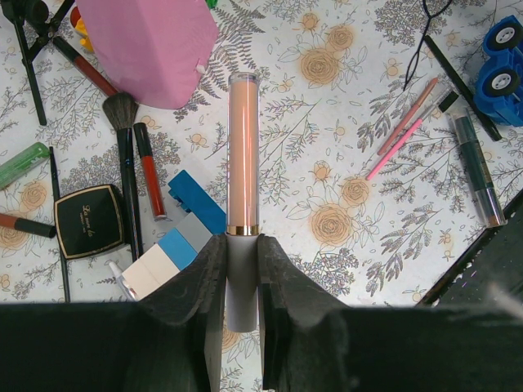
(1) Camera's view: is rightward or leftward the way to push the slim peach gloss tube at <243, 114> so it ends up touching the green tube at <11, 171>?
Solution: leftward
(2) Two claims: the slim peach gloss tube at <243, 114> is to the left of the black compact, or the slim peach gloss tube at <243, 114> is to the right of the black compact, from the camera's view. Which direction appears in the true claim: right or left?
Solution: right
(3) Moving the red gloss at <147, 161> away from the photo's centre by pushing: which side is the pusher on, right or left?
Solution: right
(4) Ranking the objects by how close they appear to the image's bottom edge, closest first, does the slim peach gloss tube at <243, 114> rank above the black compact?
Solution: no
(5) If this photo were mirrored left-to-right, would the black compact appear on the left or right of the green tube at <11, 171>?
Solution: left
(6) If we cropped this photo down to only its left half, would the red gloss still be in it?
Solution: yes
